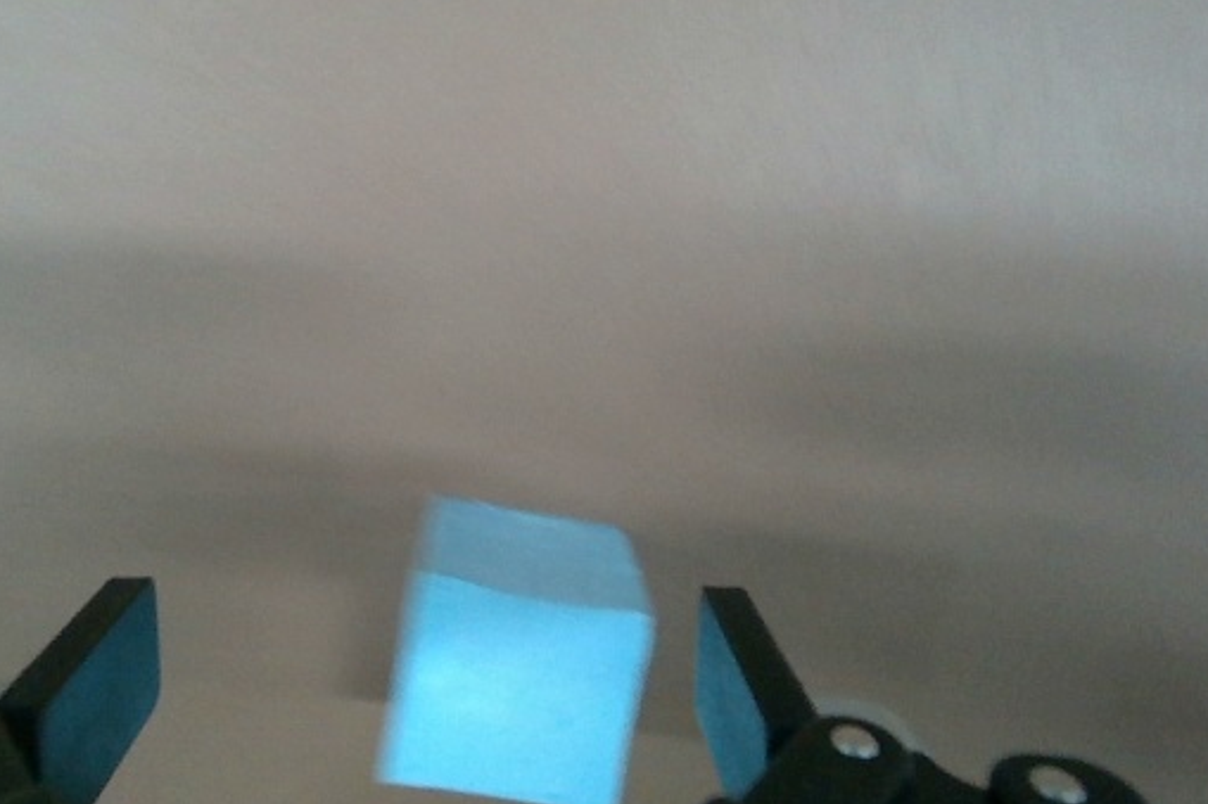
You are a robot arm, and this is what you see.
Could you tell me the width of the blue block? about 2.1 inches
